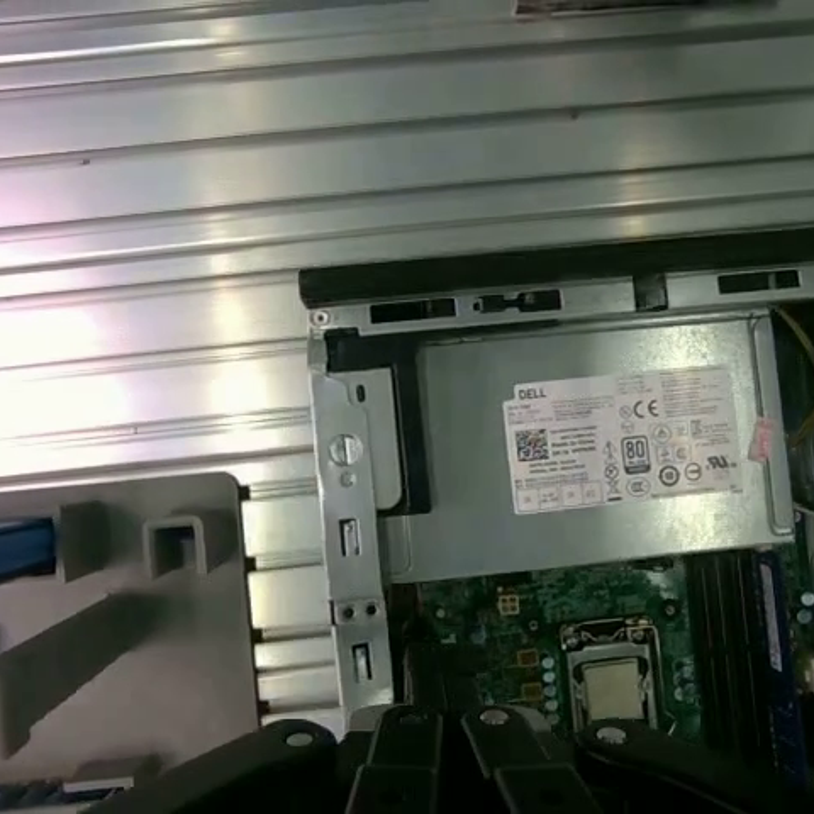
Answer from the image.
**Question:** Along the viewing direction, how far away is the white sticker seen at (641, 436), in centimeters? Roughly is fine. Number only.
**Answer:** 22

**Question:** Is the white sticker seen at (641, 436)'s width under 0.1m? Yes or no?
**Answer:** Yes.

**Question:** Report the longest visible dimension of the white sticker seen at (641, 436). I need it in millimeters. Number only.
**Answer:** 77

